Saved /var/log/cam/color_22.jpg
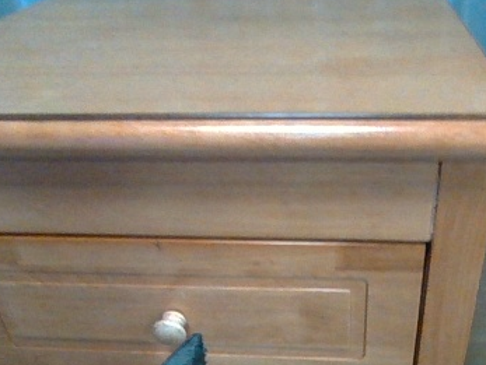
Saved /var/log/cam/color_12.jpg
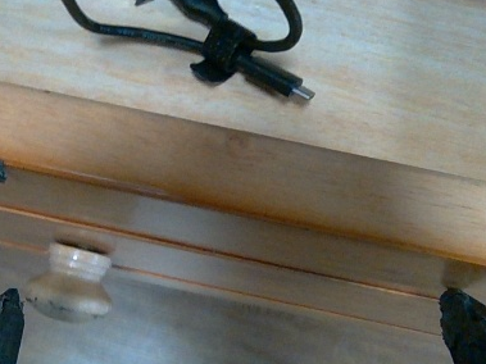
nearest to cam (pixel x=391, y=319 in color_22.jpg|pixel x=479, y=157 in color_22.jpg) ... pixel x=479, y=157 in color_22.jpg
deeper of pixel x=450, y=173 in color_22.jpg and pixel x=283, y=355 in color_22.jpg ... pixel x=283, y=355 in color_22.jpg
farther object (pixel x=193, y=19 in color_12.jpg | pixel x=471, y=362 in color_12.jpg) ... pixel x=193, y=19 in color_12.jpg
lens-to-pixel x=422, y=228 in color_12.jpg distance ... 90 millimetres
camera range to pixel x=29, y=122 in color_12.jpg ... 79 millimetres
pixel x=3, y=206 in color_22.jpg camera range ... 398 millimetres
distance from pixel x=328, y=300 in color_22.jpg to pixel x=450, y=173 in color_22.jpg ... 128 millimetres
